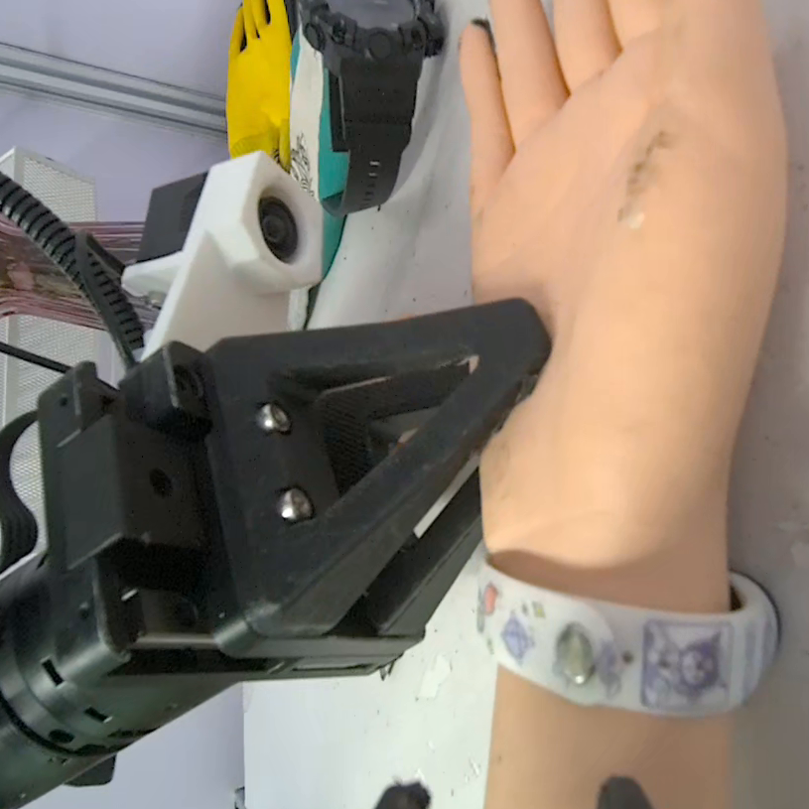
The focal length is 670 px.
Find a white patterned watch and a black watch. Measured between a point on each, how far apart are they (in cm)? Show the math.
White patterned watch: at (636, 659), depth ≈ 11.0 cm
Black watch: at (371, 22), depth ≈ 24.9 cm
Offset in the image plane ≈ 19.2 cm
Depth offset = 24.9 − 11.0 = 13.9 cm
Distance = √(offset in the image plane² + depth offset²) = √(19.2² + 13.9²) = 23.7 cm
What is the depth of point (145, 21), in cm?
68.1
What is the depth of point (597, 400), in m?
0.12
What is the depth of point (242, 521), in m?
0.14
